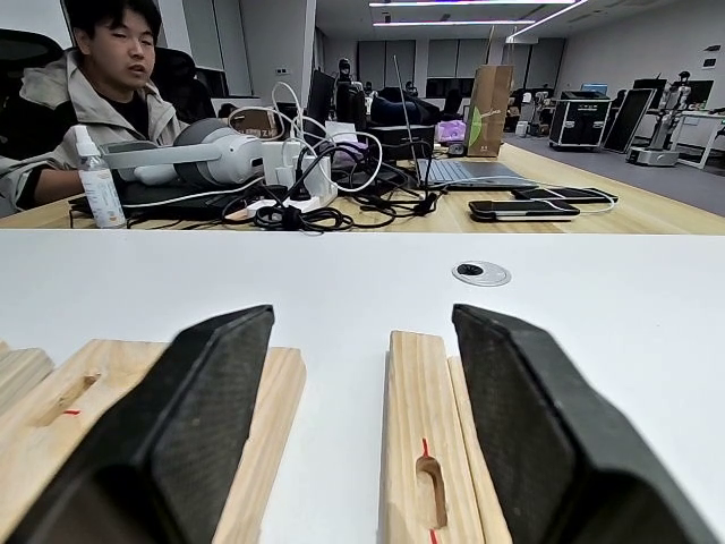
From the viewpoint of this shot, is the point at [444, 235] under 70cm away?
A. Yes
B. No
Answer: A
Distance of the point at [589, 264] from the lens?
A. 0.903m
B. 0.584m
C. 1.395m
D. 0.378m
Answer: D
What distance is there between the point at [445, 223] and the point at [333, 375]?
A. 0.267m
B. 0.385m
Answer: B
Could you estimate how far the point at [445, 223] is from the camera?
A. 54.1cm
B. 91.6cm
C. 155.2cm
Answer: A
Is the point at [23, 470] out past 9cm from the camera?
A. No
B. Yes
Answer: B
